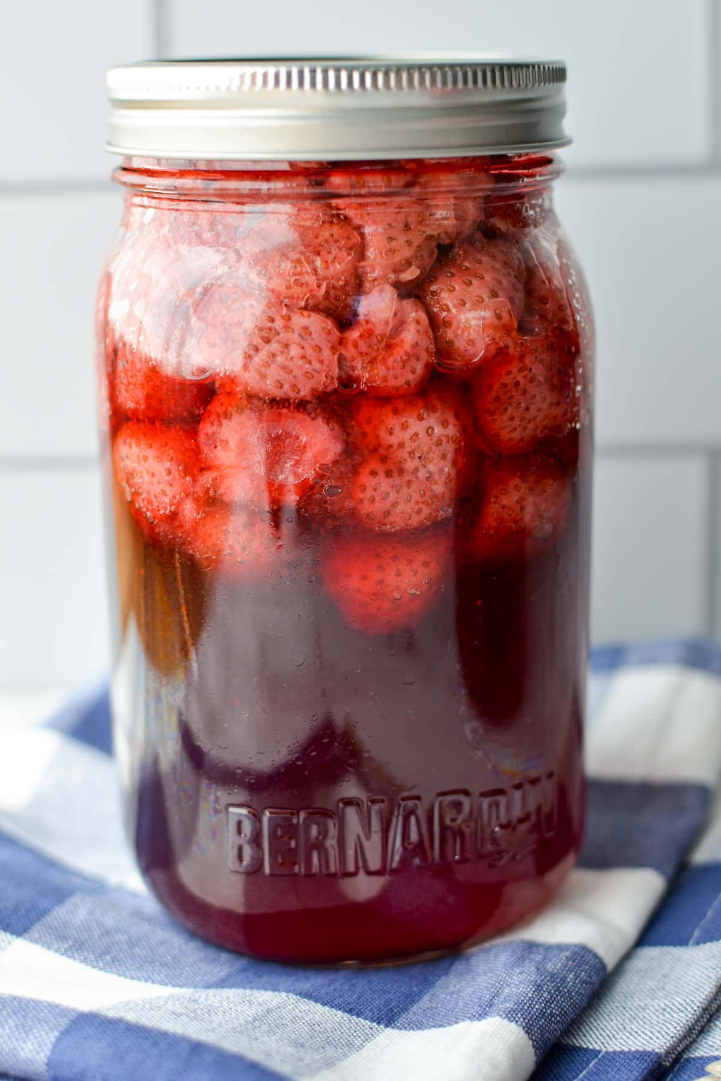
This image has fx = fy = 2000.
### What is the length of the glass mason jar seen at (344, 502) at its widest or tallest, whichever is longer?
Roughly 17.8 centimeters.

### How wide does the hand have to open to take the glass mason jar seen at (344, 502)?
Roughly 9.5 centimeters.

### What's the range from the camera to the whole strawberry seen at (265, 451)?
Roughly 38.8 centimeters.

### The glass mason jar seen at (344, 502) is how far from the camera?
Roughly 39.0 centimeters.

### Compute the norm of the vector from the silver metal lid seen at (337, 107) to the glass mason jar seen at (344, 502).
Roughly 7.5 centimeters.

